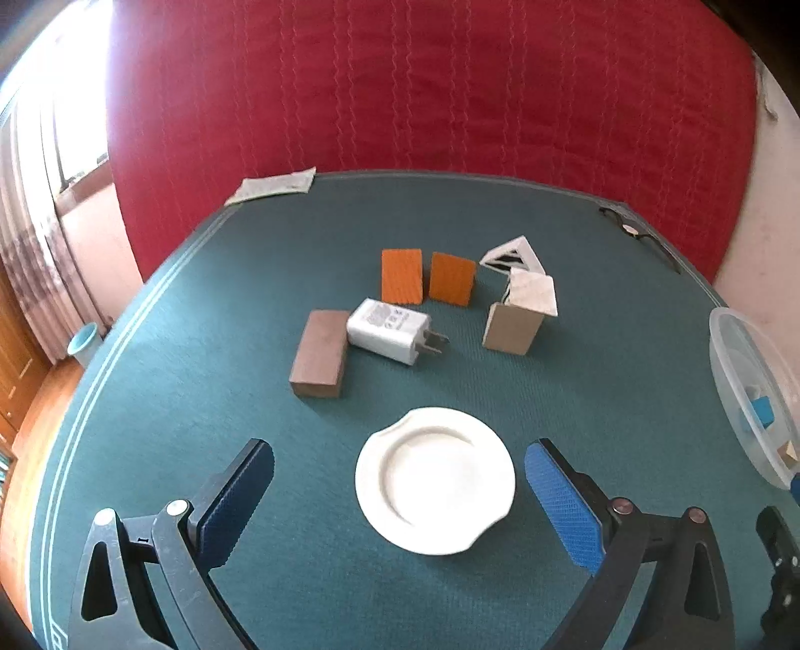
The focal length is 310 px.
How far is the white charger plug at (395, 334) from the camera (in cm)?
17.9
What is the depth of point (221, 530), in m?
0.061
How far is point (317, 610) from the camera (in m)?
0.092
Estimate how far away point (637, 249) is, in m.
0.322
